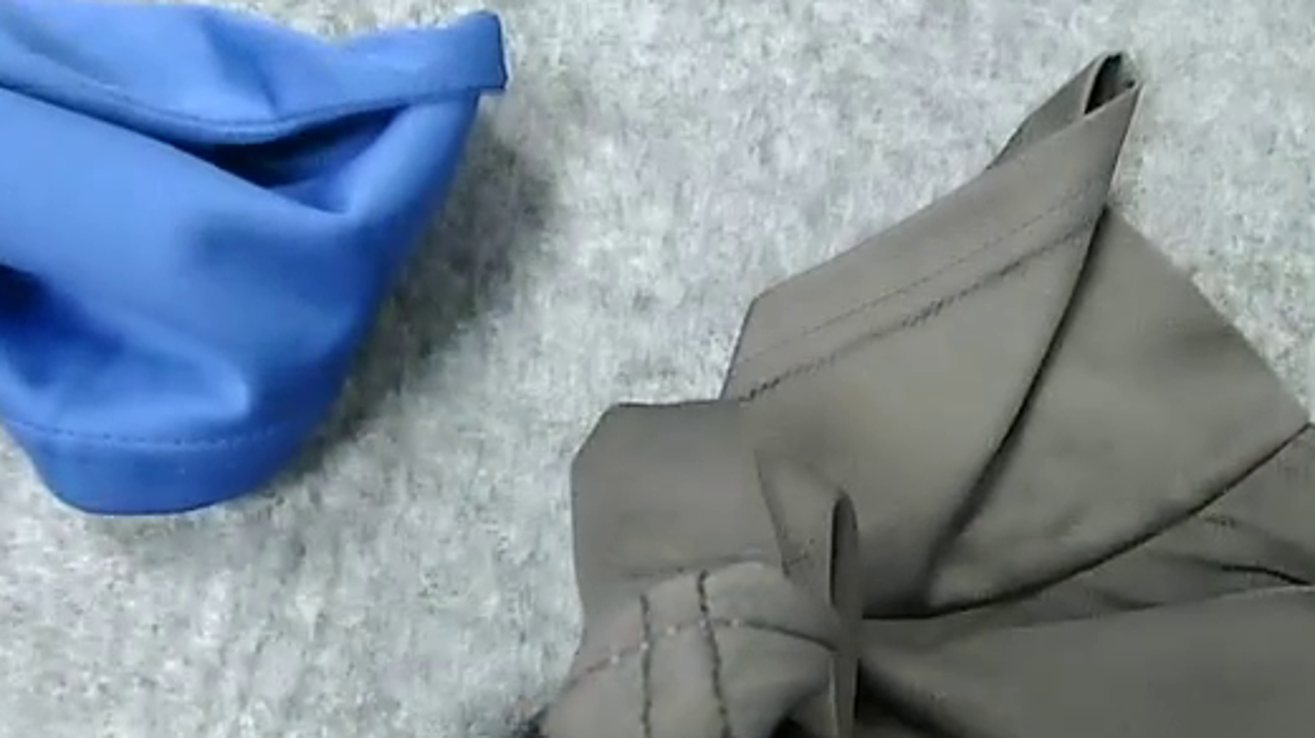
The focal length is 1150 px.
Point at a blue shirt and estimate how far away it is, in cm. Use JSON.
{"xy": [173, 216], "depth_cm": 17.9}
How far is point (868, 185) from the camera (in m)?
0.235
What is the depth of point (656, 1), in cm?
23.8
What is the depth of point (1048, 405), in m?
0.216
